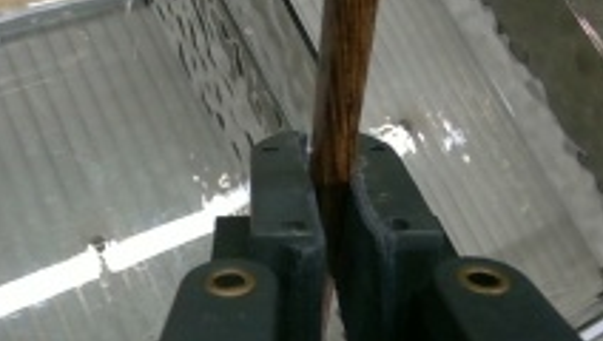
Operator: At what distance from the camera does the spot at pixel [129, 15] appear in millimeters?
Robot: Roughly 322 mm from the viewpoint.
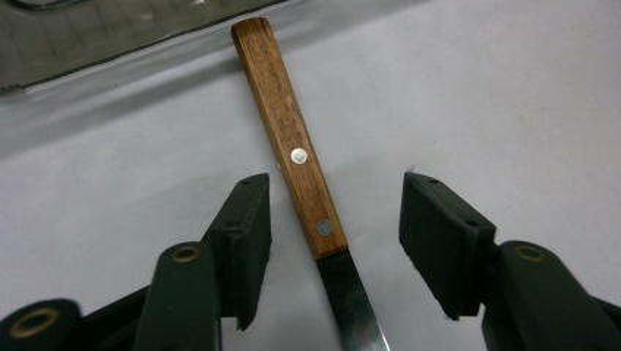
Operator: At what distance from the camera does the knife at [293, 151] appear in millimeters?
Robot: Roughly 117 mm from the viewpoint.
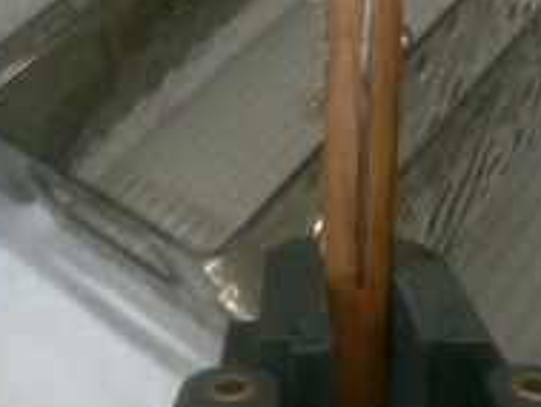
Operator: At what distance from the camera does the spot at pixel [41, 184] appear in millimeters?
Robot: Roughly 270 mm from the viewpoint.
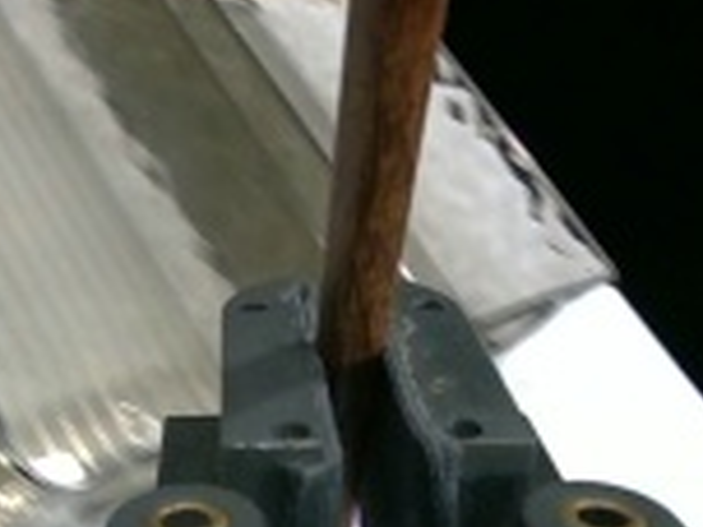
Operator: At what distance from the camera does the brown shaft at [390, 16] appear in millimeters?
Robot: Roughly 74 mm from the viewpoint.
